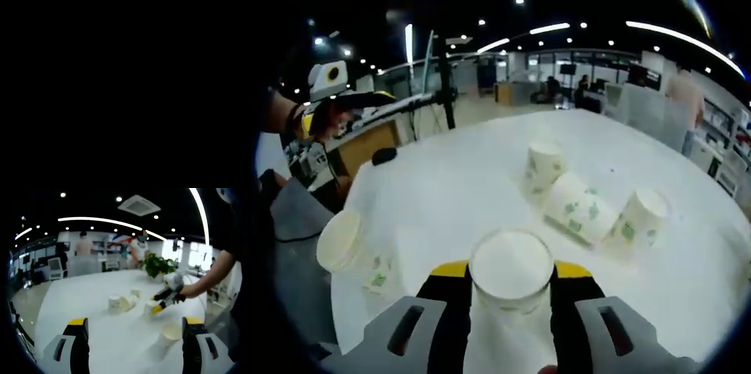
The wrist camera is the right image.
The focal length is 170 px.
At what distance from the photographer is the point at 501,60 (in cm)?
443.3

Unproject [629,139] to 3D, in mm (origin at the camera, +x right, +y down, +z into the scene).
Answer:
(480, -204, 516)

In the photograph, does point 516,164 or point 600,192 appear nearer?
point 600,192

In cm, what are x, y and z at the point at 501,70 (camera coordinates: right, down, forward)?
(-28.7, -416.5, 468.2)

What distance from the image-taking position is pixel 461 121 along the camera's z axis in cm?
343.8

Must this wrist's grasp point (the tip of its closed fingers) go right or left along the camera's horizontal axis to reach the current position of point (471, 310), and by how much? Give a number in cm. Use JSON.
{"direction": "left", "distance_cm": 5.0}

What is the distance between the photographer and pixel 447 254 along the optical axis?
182mm

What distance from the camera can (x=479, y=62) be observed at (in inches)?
172.08

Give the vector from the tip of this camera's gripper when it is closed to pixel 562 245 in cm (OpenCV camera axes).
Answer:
(5.5, 1.4, 6.2)

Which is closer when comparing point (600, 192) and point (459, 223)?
point (459, 223)

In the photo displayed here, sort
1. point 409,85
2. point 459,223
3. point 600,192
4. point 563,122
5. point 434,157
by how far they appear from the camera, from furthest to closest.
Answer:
point 409,85 > point 563,122 > point 434,157 > point 600,192 > point 459,223

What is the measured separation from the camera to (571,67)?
127.70 inches

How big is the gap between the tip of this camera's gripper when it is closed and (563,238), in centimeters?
9.1

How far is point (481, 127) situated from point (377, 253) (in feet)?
1.704

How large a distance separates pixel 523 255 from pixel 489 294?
3.2cm

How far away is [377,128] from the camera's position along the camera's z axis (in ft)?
4.054

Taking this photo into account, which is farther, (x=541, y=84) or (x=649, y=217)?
(x=541, y=84)

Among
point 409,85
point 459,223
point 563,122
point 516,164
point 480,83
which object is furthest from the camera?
point 480,83

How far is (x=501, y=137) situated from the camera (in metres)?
0.473

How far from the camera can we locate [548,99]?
14.672ft

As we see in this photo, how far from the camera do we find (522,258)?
0.095 m

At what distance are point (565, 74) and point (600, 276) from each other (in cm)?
484.5

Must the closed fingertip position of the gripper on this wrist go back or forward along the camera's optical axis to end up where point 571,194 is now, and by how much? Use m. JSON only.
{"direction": "forward", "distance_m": 0.047}

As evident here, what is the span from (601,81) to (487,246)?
4994 mm

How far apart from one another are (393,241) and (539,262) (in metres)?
0.215

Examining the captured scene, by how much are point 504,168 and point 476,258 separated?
257 millimetres

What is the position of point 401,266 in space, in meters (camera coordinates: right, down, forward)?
(-0.138, 0.098, 0.161)
